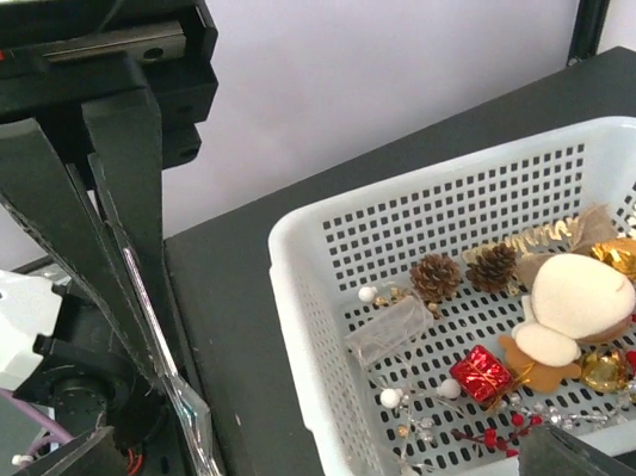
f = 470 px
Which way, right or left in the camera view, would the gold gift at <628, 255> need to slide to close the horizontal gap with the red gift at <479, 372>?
left
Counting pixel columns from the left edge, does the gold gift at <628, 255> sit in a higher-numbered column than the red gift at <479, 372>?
yes
